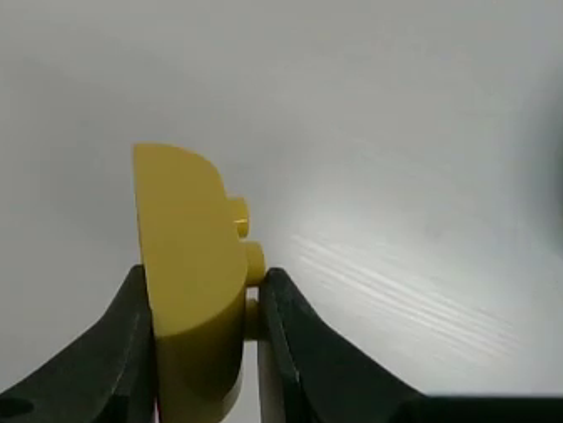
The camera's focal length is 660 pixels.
delta depth the spot at (538, 159) vs the spot at (187, 338)?
a) 12.0 in b) 6.9 in
=> a
How far is the yellow lego seen at (194, 291) from me, looking through this camera?
a) 2.6 in b) 4.8 in c) 15.7 in d) 8.7 in
=> b
How much distance lies between the spot at (39, 363) and the yellow lego seen at (194, 291), point to point?
a) 6.1 in b) 2.8 in c) 27.4 in d) 12.9 in
=> d
i need the depth for the spot at (87, 214)
a) 32.4 in b) 16.0 in
=> b
How much further from the lens than the spot at (306, 395) is the spot at (39, 363)?
a) 2.8 in b) 12.9 in c) 6.0 in d) 27.7 in
=> b
Tell me the distance between the camera and the spot at (436, 286).
a) 16.6 in b) 9.6 in c) 5.5 in d) 28.7 in
=> a
Could you estimate how far the spot at (500, 189) is from the camera?
a) 9.1 in b) 16.6 in c) 30.4 in d) 55.7 in
=> b
In the actual world, the spot at (187, 338) is how far from the spot at (87, 214)?
a) 7.7 in b) 12.2 in
=> b
